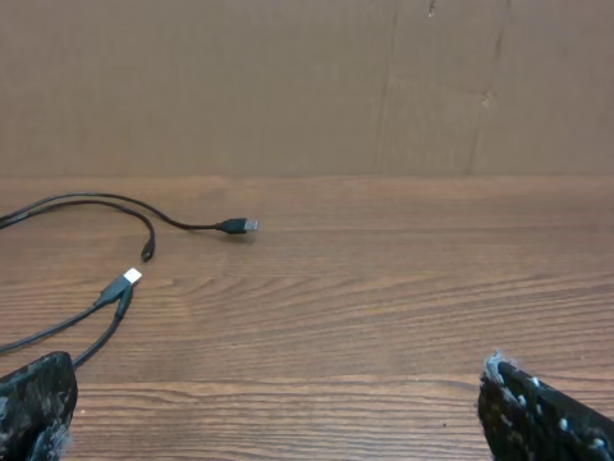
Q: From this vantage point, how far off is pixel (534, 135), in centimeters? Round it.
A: 63cm
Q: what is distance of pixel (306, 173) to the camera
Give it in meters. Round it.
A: 0.63m
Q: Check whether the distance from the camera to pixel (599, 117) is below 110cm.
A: yes
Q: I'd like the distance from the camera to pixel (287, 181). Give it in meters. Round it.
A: 0.60m
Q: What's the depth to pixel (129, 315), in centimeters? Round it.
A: 35cm
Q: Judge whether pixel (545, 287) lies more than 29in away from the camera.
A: no
